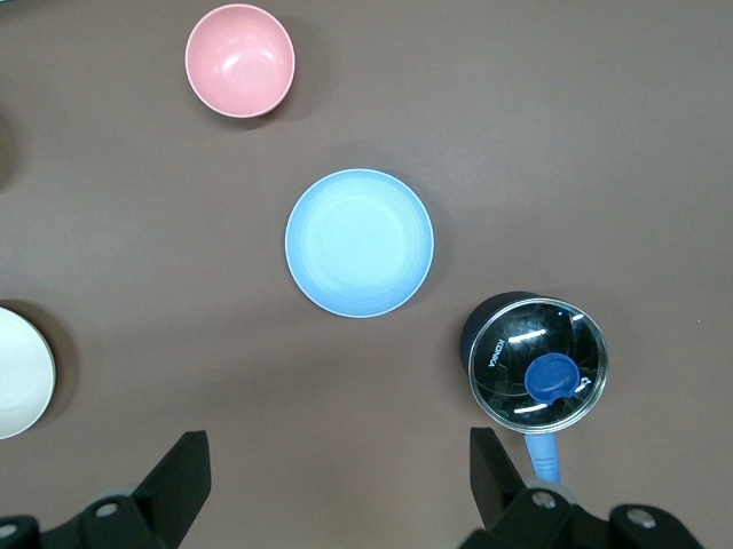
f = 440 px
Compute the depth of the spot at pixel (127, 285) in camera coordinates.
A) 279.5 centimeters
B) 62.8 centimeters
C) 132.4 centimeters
B) 62.8 centimeters
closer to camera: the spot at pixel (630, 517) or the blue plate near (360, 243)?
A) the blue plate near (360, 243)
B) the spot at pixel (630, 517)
B) the spot at pixel (630, 517)
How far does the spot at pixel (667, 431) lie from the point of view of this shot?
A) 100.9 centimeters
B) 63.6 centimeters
B) 63.6 centimeters
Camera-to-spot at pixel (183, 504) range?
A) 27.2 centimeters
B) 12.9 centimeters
B) 12.9 centimeters
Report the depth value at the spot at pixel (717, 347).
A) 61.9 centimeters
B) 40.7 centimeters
A) 61.9 centimeters
